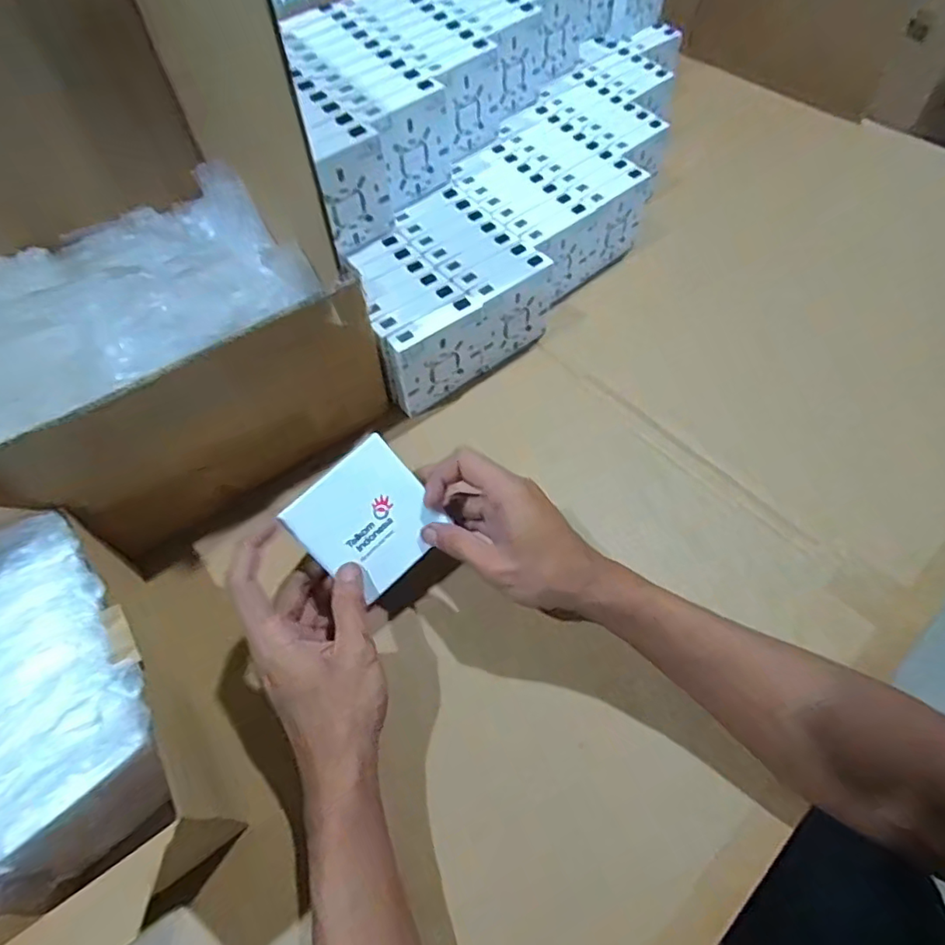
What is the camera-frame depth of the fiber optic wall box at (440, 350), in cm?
50.8
